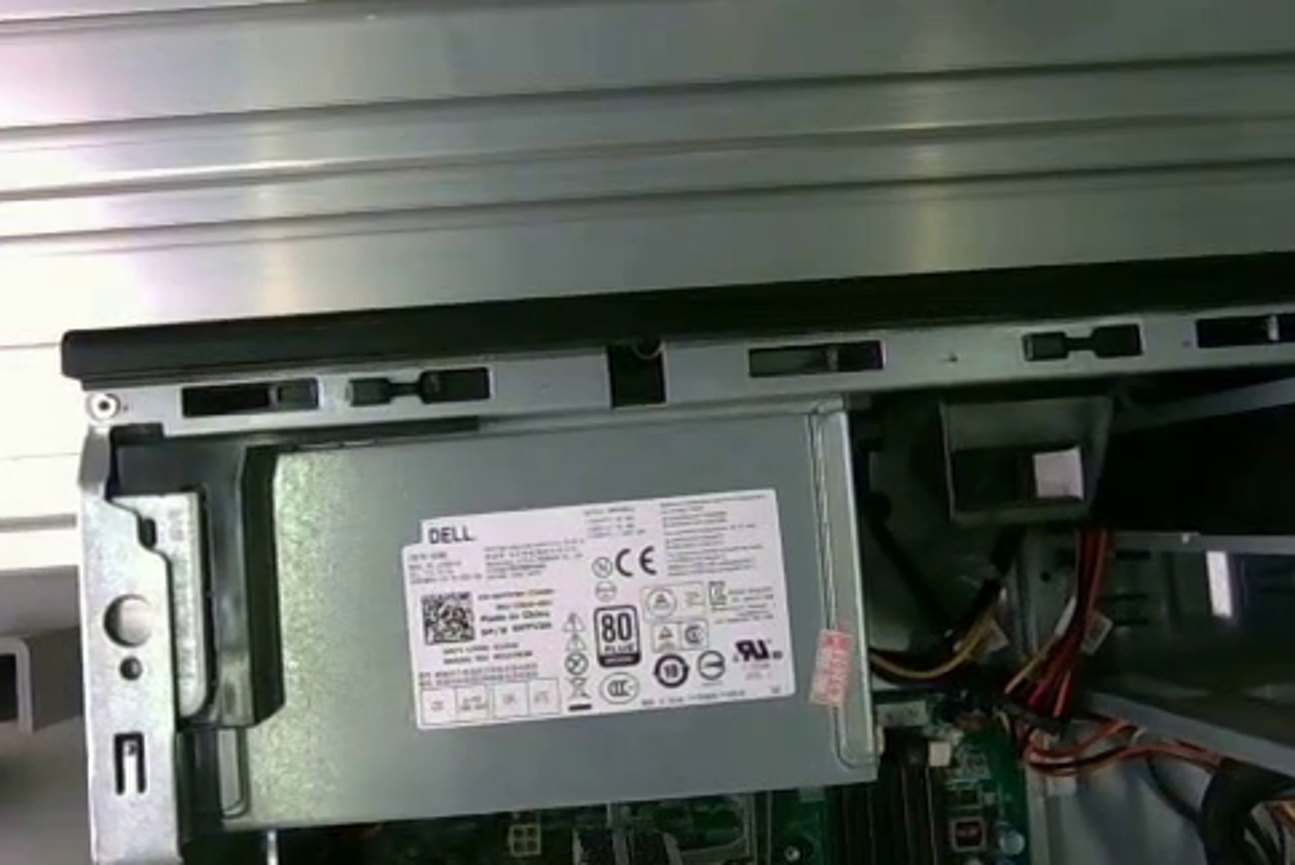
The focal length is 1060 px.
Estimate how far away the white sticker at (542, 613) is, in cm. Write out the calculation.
Real size ≈ 7.7 cm
Edge pixels: (410, 626), (786, 592)
Size in the image = √((786 − 410)² + (626 − 592)²) = 378 px
Depth = focal length × real size / size in the image = 1060 × 7.7 / 378 = 21.6 cm
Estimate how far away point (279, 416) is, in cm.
20.7
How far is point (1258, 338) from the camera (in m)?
0.214
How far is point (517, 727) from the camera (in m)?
0.215
